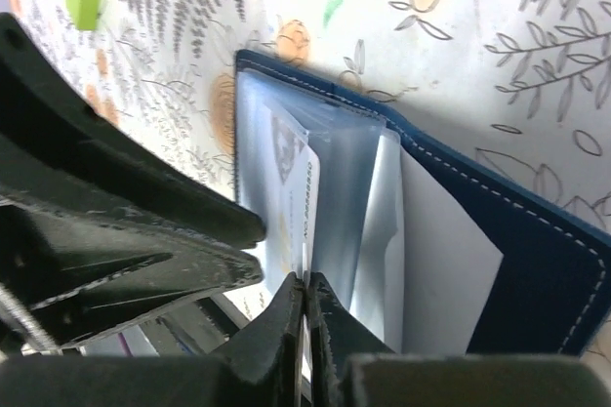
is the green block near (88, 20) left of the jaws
Yes.
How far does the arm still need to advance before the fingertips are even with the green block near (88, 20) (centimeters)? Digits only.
21.5
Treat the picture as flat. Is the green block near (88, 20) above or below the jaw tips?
Above.
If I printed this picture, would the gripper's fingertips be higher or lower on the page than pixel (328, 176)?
Lower.
